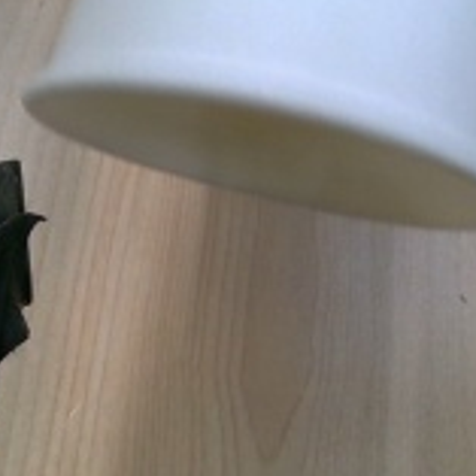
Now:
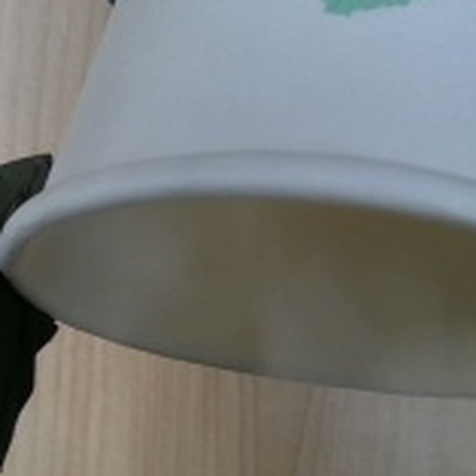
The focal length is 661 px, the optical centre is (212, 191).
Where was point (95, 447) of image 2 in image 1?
out of view
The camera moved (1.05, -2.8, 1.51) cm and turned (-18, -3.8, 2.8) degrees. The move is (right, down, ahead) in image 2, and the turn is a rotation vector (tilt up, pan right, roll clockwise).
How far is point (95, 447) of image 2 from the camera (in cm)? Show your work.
In image 1: out of view, so can't triangulate
Depth by eye ≈ 18.2 cm
